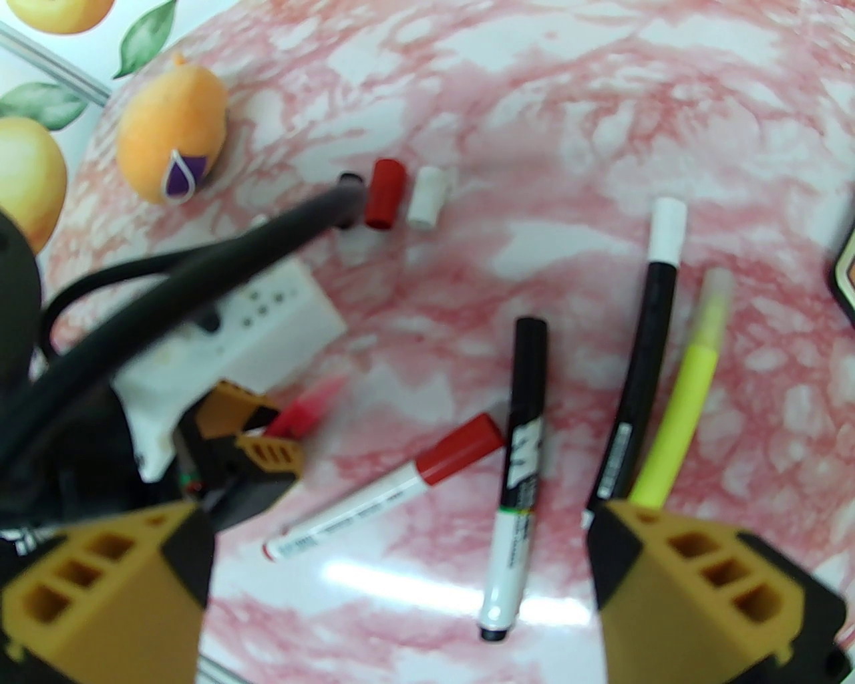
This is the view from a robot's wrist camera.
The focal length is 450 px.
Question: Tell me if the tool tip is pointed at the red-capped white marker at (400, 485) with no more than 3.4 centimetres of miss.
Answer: no

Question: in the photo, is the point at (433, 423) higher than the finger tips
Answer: yes

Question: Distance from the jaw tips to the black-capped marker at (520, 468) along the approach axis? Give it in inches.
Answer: approx. 2.5 inches

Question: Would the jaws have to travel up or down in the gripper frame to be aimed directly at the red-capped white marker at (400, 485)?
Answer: down

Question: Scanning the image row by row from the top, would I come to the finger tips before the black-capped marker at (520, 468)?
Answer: no

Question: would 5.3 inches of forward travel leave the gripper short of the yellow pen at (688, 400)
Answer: no

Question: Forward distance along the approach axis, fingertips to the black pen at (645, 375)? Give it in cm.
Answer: approx. 7.0 centimetres

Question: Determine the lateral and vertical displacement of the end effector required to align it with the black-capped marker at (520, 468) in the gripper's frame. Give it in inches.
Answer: 1.8 inches to the right, 1.7 inches down

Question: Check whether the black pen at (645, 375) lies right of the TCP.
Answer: yes

